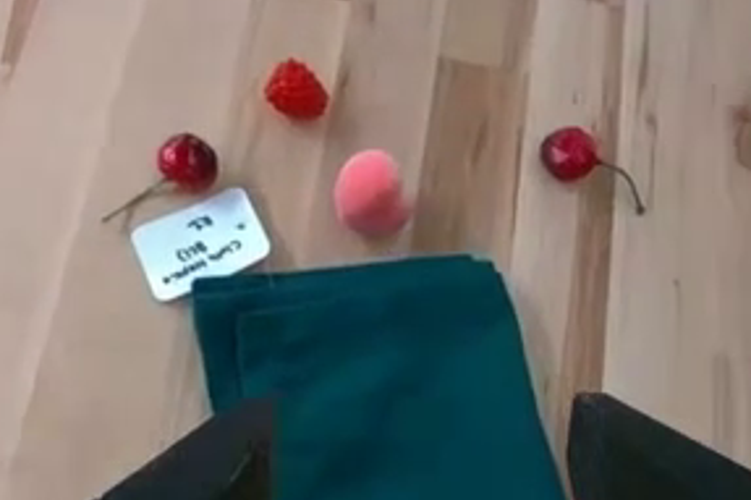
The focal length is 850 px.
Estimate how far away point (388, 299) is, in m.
0.340
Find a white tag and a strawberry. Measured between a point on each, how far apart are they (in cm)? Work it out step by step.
White tag: at (202, 244), depth ≈ 34.5 cm
Strawberry: at (294, 85), depth ≈ 35.5 cm
Gap across the image ≈ 7.7 cm
Depth gap = 35.5 − 34.5 = 1.0 cm
Distance = √(gap across the image² + depth gap²) = √(7.7² + 1.0²) = 7.8 cm
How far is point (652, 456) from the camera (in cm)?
8.6
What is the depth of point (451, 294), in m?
0.343
